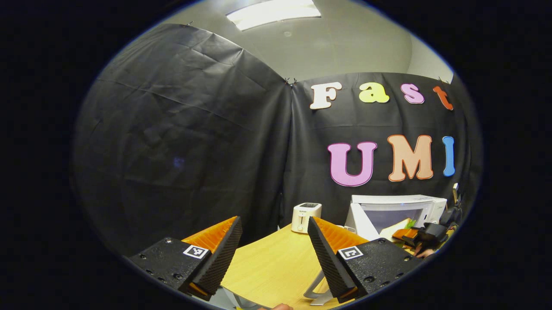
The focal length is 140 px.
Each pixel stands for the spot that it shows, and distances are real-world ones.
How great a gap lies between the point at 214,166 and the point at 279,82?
977 mm

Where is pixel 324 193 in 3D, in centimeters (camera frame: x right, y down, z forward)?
(31.2, 25.4, 79.8)

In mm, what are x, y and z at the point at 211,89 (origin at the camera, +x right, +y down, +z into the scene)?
(-309, -377, 548)

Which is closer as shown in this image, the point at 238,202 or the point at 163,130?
the point at 163,130

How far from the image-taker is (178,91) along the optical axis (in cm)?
42.3

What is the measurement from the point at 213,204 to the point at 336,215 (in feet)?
2.292

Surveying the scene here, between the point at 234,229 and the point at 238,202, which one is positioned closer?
the point at 234,229

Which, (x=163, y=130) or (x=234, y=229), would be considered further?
(x=163, y=130)

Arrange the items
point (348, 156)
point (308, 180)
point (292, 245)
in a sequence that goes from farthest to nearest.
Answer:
point (308, 180) → point (348, 156) → point (292, 245)

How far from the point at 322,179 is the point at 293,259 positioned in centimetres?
58.7

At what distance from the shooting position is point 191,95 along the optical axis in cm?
47.0

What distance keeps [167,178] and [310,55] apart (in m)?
1.636

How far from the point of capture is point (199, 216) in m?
0.464

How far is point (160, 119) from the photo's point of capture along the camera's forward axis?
1.234 ft

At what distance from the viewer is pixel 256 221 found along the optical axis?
2.311ft

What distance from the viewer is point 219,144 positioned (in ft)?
1.923

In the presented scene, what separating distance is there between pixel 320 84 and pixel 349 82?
0.273 m

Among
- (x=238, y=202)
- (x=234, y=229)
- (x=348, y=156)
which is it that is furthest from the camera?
(x=348, y=156)

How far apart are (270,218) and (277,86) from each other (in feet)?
3.729

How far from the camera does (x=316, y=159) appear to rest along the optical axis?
875 mm

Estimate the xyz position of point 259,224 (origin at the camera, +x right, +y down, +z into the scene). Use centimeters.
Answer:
(-9.2, 44.8, 71.5)

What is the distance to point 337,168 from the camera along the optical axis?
77.7 centimetres

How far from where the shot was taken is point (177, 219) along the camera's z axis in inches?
15.18
